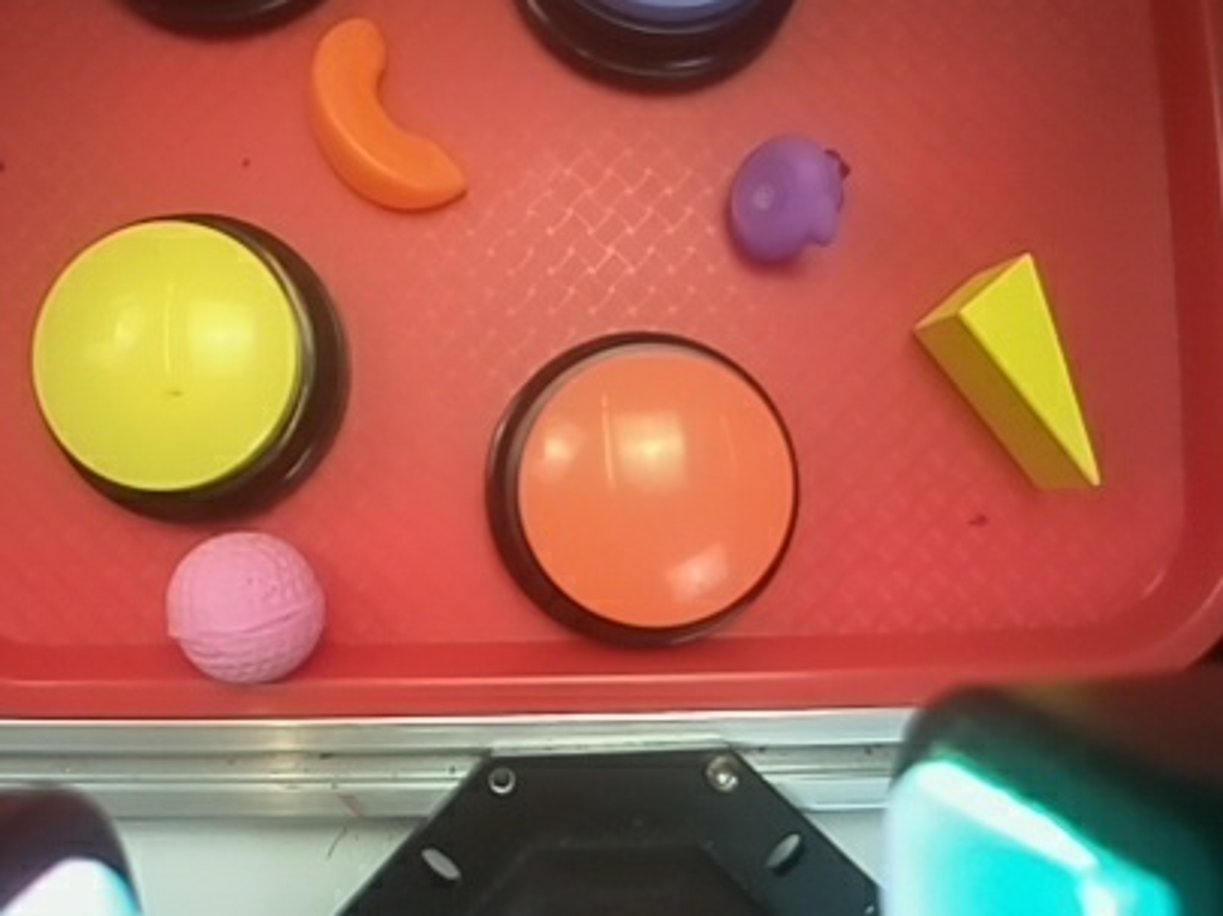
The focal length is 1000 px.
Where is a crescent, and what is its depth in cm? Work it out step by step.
Position in the image: (381, 119)
Opposite edges: (320, 39), (421, 211)
Apparent size = √((421 − 320)² + (211 − 39)²) = 199 px
Actual size ≈ 5.5 cm
Depth = focal length × actual size / apparent size = 1000 × 5.5 / 199 = 27.6 cm
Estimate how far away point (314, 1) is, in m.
0.29
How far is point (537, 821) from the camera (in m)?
0.26
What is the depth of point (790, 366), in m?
0.29
